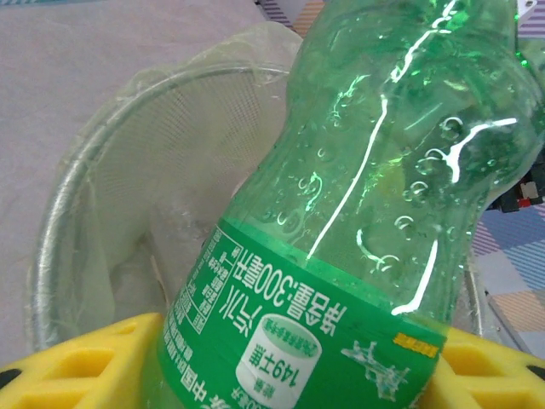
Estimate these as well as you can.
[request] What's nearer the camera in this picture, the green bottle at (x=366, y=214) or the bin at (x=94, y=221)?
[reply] the green bottle
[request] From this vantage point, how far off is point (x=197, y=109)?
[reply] 19.2 cm
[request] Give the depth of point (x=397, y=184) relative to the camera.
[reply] 6.3 cm
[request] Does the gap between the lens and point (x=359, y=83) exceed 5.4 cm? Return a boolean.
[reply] true
